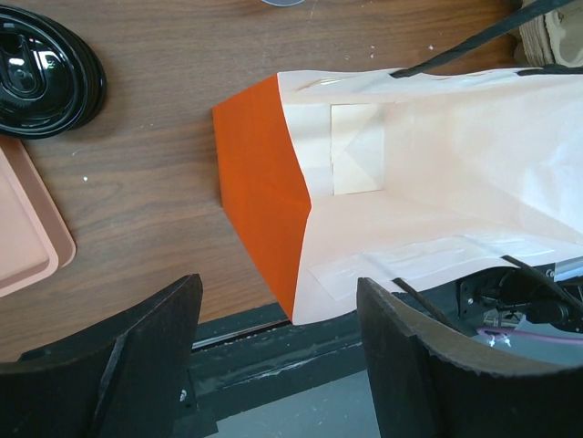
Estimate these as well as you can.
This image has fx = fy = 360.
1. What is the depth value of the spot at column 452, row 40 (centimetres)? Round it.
Depth: 45 centimetres.
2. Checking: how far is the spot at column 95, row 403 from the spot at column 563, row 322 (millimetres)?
Estimated: 561 millimetres.
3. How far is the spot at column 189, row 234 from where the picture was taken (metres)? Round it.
0.41 metres or so.
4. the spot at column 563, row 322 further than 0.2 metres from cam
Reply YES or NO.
YES
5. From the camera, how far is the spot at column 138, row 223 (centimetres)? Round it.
The camera is 38 centimetres from the spot at column 138, row 223.
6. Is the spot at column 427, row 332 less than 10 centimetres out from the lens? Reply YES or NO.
YES
